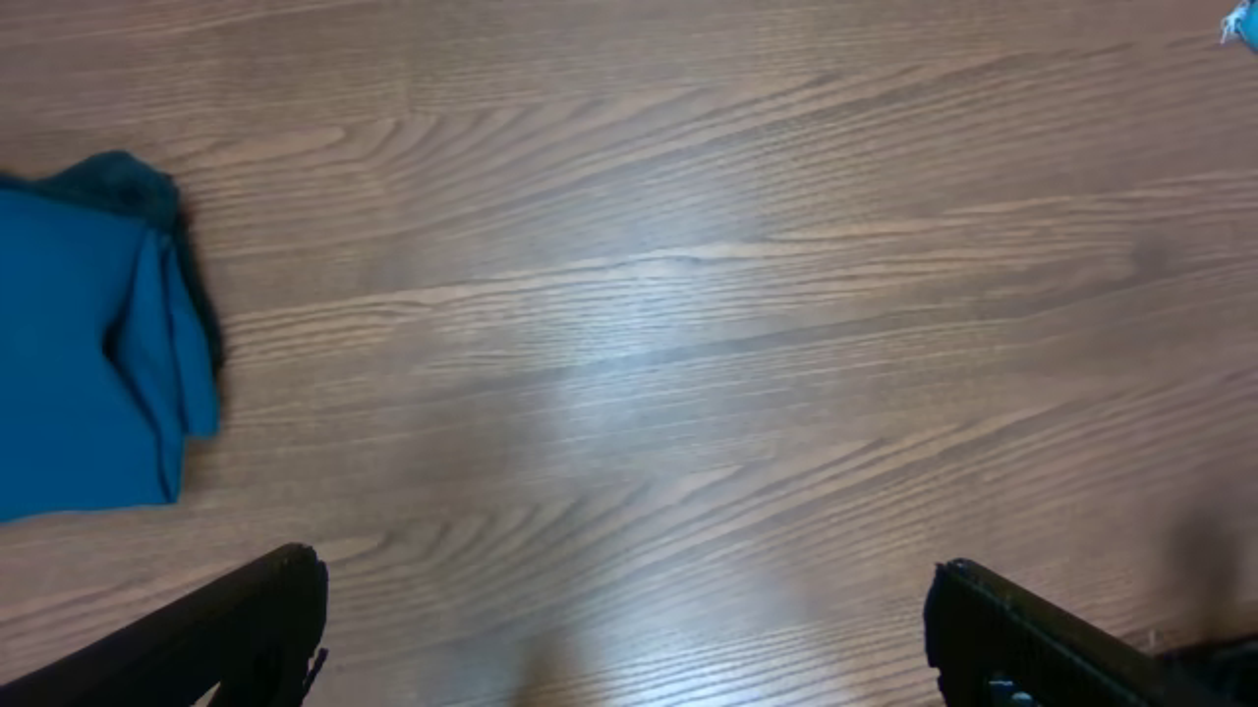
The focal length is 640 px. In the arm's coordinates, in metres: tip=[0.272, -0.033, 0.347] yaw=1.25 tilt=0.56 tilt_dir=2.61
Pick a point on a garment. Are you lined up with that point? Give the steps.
Garment: at (111, 350)
Where the gripper would land: (561, 446)
Error right in the picture ≈ -0.246 m
Error up in the picture ≈ 0.054 m
Picture right, in the arm's axes = (cos(yaw), sin(yaw)) = (cos(1.25), sin(1.25)) = (0.315, 0.949)
Picture up, in the arm's axes = (-sin(yaw), cos(yaw)) = (-0.949, 0.315)
Move = error right × picture right + error up × picture up = -0.246 × (0.315, 0.949) + 0.054 × (-0.949, 0.315) = (-0.129, -0.216) m
Goal = tip + move = (0.272, -0.033) + (-0.129, -0.216) = (0.143, -0.249) m
Length of the move = √((-0.129)² + (-0.216)²) = 0.252 m
Lined up (within 0.02 m)? 0.252 ≥ 0.02, so no
